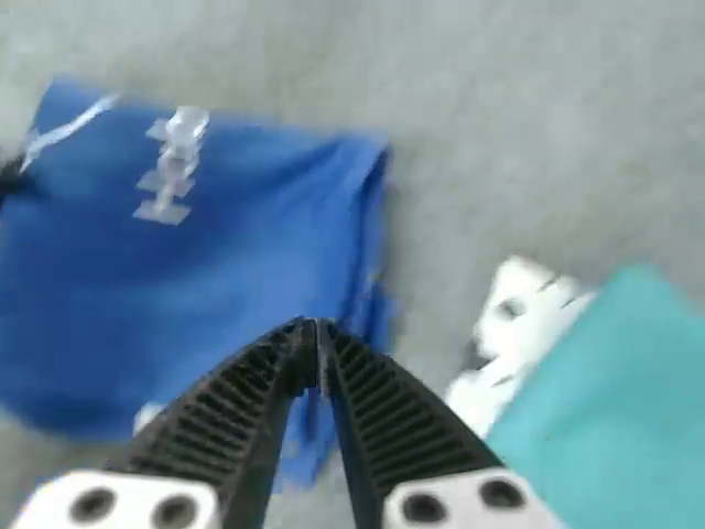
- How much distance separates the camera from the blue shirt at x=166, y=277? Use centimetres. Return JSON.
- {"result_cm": 22.7}
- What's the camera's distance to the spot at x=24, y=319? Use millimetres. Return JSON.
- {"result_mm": 223}
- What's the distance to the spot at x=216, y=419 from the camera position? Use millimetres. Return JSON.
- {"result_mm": 93}
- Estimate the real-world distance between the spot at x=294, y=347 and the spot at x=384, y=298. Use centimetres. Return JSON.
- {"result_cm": 11.9}
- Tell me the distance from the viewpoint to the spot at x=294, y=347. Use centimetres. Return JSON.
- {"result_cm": 11.9}
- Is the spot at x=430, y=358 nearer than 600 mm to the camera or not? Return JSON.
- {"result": true}
